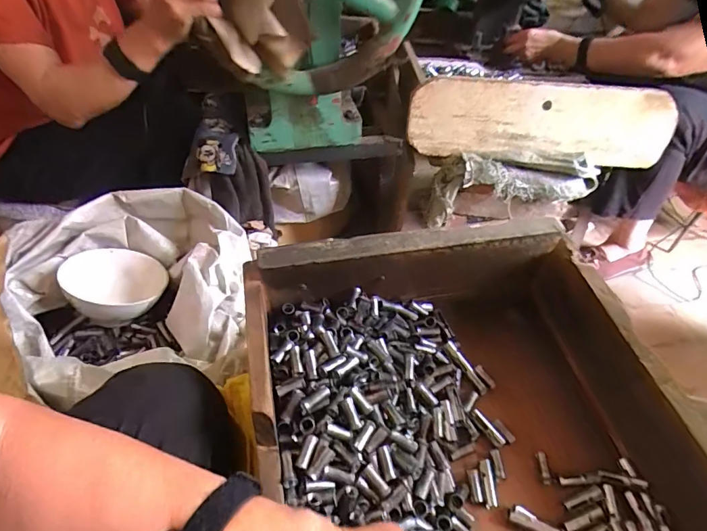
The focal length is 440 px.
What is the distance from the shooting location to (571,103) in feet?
2.885

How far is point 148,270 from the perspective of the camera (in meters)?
0.681

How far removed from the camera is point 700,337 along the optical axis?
3.625ft

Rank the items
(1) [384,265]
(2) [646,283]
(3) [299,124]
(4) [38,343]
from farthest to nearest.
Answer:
(2) [646,283] > (3) [299,124] > (4) [38,343] > (1) [384,265]

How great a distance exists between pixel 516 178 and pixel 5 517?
2.904 feet

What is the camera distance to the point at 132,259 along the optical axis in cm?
69.2

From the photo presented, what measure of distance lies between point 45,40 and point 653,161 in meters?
1.142

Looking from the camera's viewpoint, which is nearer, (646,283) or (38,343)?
(38,343)

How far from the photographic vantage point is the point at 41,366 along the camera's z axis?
508 mm

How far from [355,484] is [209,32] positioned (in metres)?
0.594

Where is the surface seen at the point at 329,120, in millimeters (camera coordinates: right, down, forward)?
(-46, -280, 845)

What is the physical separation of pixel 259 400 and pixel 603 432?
1.232ft

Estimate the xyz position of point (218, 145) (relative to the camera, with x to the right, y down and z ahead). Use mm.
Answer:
(-247, -220, 803)

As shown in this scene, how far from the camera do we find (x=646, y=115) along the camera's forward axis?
2.907 ft

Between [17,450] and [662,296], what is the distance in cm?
140.3

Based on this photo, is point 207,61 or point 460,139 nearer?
point 207,61

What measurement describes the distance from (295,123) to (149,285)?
40.0 cm

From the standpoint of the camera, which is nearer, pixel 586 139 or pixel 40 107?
pixel 40 107

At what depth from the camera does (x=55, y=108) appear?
0.700 m

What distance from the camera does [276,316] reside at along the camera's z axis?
0.443 metres

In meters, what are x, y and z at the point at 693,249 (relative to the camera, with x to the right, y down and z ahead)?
(1.074, -0.051, 1.382)

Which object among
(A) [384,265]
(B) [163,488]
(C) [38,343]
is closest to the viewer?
(B) [163,488]

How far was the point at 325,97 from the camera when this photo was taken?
2.657 feet
